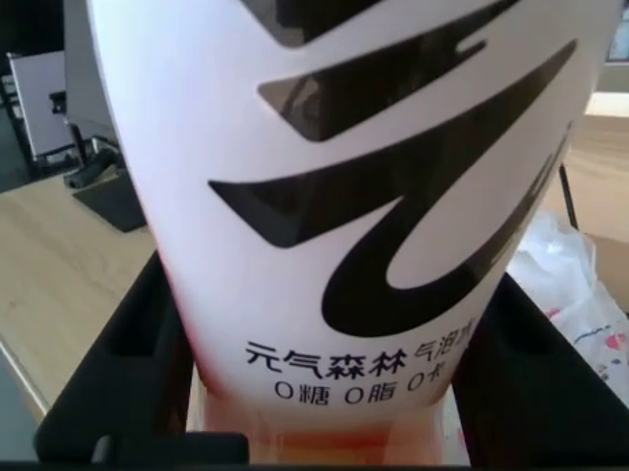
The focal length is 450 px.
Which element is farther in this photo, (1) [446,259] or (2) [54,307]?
(2) [54,307]

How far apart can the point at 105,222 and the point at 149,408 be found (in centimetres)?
63.4

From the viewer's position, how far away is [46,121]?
1081mm

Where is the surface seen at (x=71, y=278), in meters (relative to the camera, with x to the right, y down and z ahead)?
(-0.283, 0.051, 0.513)

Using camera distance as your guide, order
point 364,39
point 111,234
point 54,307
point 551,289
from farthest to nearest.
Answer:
point 111,234
point 54,307
point 551,289
point 364,39

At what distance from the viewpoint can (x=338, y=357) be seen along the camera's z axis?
70 mm

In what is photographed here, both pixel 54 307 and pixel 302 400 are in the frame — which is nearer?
pixel 302 400

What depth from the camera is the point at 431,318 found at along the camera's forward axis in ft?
0.225

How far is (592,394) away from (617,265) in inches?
18.07

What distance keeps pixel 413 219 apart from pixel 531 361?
41mm

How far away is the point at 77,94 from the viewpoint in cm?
74.3

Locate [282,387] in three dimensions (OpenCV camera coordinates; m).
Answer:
(-0.005, 0.025, 0.075)

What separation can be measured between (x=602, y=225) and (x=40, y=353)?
0.571 metres

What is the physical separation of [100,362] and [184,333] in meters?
0.016

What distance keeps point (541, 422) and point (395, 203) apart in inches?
1.67

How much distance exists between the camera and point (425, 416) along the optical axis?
90mm

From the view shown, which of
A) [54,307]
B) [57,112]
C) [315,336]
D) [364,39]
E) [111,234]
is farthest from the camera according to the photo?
[57,112]

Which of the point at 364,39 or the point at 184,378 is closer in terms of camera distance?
the point at 364,39

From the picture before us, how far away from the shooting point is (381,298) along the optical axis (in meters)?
0.063

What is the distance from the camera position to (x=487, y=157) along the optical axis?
5.3 cm

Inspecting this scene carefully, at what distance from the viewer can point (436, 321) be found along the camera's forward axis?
2.73 inches

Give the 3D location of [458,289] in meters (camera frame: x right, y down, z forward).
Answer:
(0.020, 0.008, 0.067)

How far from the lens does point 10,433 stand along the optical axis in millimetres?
1434
